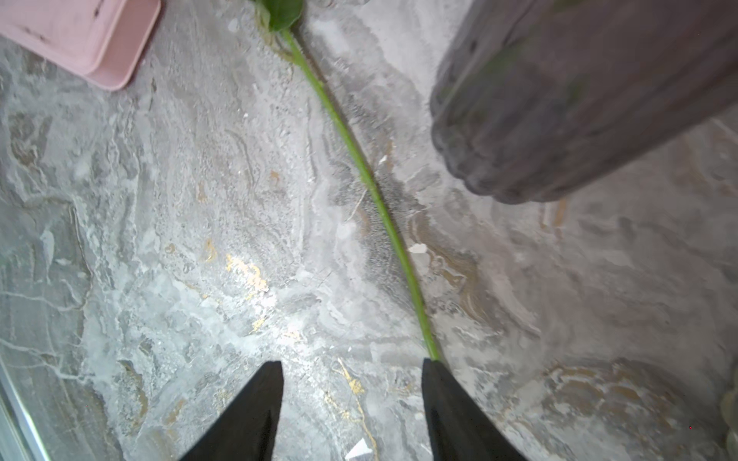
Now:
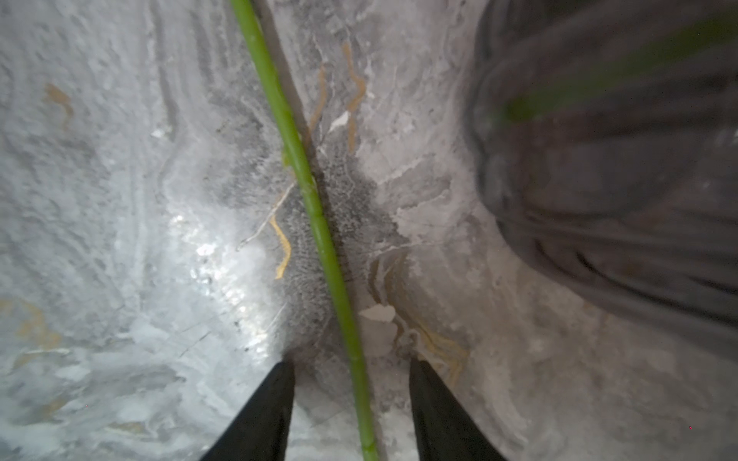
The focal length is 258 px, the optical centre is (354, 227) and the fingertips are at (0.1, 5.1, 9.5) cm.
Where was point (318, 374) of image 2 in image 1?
[390, 291]
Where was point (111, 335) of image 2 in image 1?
[287, 278]
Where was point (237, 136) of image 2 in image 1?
[340, 175]
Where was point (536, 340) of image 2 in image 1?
[518, 253]
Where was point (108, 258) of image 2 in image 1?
[288, 238]
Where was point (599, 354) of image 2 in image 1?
[567, 258]
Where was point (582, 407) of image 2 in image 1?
[572, 299]
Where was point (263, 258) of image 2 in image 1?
[355, 227]
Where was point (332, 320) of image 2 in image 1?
[393, 255]
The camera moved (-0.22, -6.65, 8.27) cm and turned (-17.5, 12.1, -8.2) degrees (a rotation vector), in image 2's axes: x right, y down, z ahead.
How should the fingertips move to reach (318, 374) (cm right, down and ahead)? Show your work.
In image 1: (390, 291)
Lens distortion: small
Corrected for the turn = (390, 291) rotated by (17.5, -12.1, 8.2) degrees = (331, 211)
Shift in y = 211 - 374 = -163 px
Pixels from centre = 211 - 227 = -16 px
Depth = (focal length · move down - pixels from centre · move ahead) / shift = (258 · (-6.65) - (-16) · 8.27) / (-163) = (-1715.7 - (-132.32)) / (-163) = -1583.38 / (-163) = 9.7 cm
Right of the camera ≈ -1.4 cm
Down from the camera ≈ 5.2 cm
From the fingertips = (right, down, depth) - fingertips = (-1.4, 5.2, 9.7) - (0.1, 5.1, 9.5) = (-1.5, 0.1, 0.2) cm
If I closed now, would that point be between the fingertips? yes
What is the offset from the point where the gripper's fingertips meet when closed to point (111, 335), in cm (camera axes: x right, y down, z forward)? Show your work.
In image 1: (287, 278)
Lens distortion: small
Corrected for the turn = (287, 278) rotated by (17.5, -12.1, 8.2) degrees = (224, 184)
Shift in y = 184 - 335 = -151 px
Pixels from centre = 184 - 227 = -43 px
Depth = (focal length · move down - pixels from centre · move ahead) / shift = (258 · (-6.65) - (-43) · 8.27) / (-151) = (-1715.7 - (-355.61)) / (-151) = -1360.09 / (-151) = 9.0 cm
Right of the camera ≈ -8.5 cm
Down from the camera ≈ 3.6 cm
From the fingertips = (right, down, depth) - fingertips = (-8.5, 3.6, 9.0) - (0.1, 5.1, 9.5) = (-8.6, -1.5, -0.5) cm
If I closed now, would that point be between the fingertips? no
